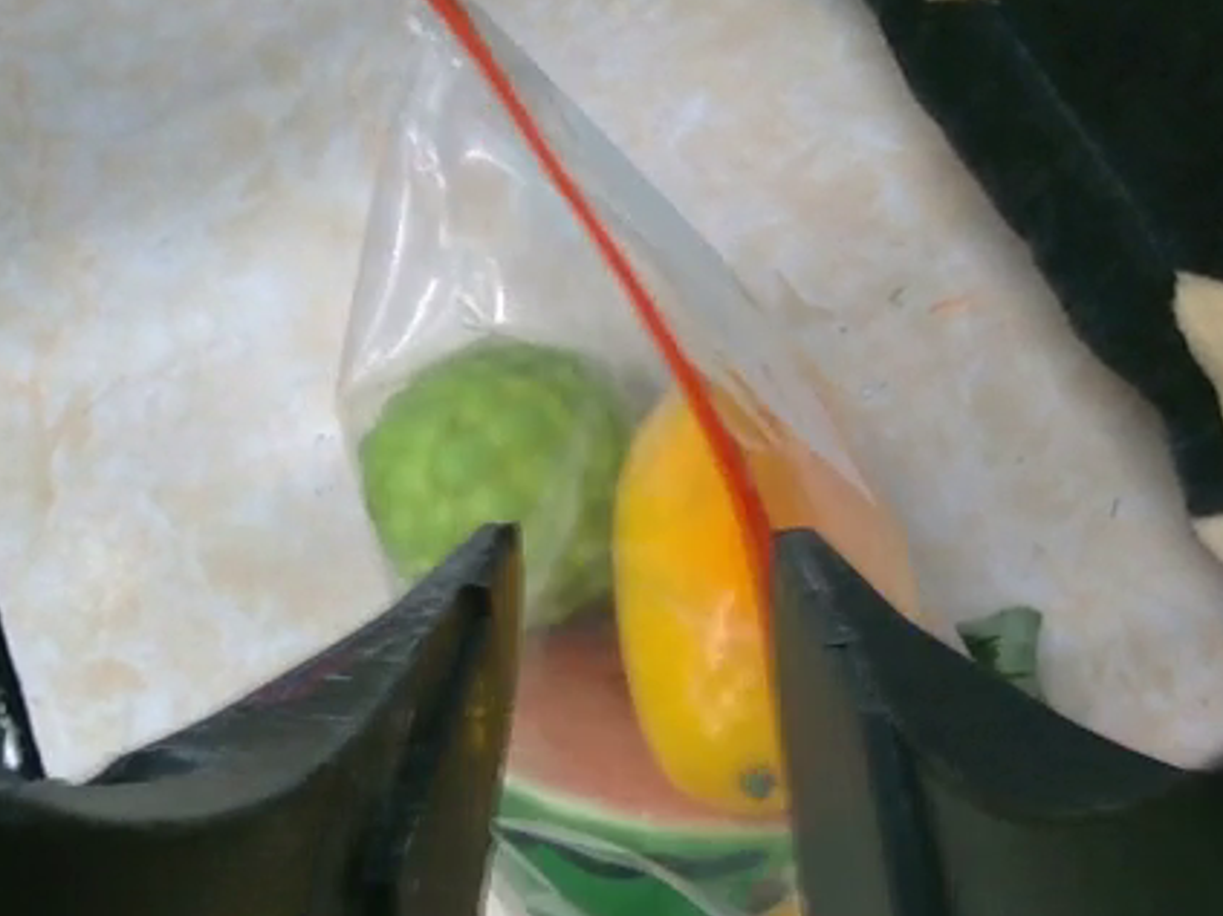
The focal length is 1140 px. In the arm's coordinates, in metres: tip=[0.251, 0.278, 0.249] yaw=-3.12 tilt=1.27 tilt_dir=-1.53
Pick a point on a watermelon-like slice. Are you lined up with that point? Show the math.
Watermelon-like slice: pixel (628, 871)
Spot straight below the gripper: (678, 668)
Gap right in the picture ≈ -0.011 m
Gap up in the picture ≈ -0.040 m
Picture right, in the arm's axes = (cos(yaw), sin(yaw)) = (cos(-3.12), sin(-3.12)) = (-1.000, -0.022)
Picture up, in the arm's axes = (-sin(yaw), cos(yaw)) = (0.022, -1.000)
Move = gap right * picture right + gap up * picture up = -0.011 * (-1.000, -0.022) + (-0.040) * (0.022, -1.000) = (0.010, 0.040) m
Goal = tip + move = (0.251, 0.278) + (0.010, 0.040) = (0.261, 0.318) m
Distance to move = sqrt(0.010^2 + 0.040^2) = 0.041 m
Lined up (within 0.02 m)? 0.041 >= 0.02, so no
